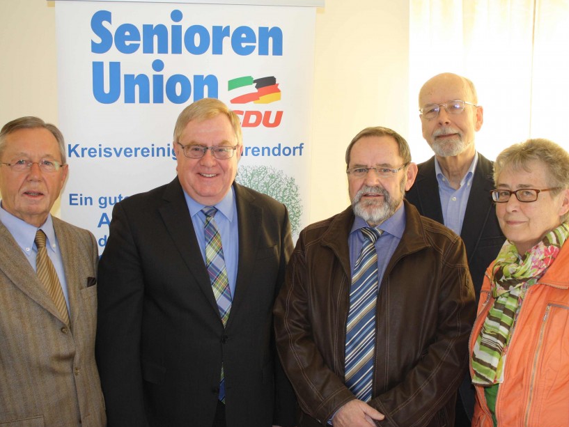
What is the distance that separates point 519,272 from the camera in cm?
186

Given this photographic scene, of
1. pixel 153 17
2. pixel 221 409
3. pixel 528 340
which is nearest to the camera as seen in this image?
pixel 528 340

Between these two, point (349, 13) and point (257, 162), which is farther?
point (349, 13)

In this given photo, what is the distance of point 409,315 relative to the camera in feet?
6.76

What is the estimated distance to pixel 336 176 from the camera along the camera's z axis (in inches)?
161

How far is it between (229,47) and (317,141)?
1.20 metres

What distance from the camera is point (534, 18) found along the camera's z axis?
405 centimetres

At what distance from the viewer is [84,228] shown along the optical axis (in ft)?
9.90

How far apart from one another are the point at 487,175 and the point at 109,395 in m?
2.08

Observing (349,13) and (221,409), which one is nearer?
(221,409)

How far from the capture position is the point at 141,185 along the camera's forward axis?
3071mm

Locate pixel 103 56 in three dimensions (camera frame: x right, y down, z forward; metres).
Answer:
(-1.02, -0.89, 2.96)

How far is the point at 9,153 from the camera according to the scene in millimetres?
2083

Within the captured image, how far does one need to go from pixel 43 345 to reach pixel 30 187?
0.60 m

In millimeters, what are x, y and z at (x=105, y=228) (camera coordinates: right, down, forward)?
(-1038, 85, 3053)

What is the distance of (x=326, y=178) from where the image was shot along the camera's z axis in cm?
407

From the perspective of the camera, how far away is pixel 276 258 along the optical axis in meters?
2.31

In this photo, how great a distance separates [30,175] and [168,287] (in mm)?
695

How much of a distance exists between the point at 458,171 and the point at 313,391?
4.69ft

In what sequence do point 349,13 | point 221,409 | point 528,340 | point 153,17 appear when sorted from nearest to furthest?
point 528,340 < point 221,409 < point 153,17 < point 349,13

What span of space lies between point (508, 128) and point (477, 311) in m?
2.40

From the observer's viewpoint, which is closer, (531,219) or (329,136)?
(531,219)

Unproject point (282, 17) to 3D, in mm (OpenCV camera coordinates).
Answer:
(-13, -1138, 3091)
